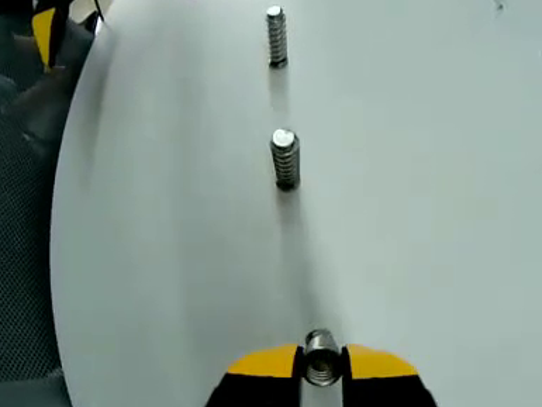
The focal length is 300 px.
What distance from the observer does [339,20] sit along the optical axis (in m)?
0.26

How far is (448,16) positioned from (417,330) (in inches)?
13.48

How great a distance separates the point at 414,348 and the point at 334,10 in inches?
12.56

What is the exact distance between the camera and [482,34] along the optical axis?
0.24 m

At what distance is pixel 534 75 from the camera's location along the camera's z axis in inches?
8.69

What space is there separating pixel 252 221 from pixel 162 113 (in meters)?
0.13

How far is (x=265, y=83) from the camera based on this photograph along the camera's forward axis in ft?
0.77

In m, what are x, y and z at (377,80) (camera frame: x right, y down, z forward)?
(0.088, -0.105, 0.225)

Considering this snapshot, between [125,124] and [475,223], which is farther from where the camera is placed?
[125,124]

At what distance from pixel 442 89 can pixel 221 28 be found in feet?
0.73

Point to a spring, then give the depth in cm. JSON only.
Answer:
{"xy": [318, 355], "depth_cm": 11.0}

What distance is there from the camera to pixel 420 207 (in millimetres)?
187

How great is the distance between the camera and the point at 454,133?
204 mm

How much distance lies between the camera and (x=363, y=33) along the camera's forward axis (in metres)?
0.25

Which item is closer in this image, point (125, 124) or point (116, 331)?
point (116, 331)

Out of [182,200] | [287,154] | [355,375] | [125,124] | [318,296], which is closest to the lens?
[355,375]

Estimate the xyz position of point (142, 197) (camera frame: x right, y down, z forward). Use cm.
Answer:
(-9.8, -0.4, 21.1)

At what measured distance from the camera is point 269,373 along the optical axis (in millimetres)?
83
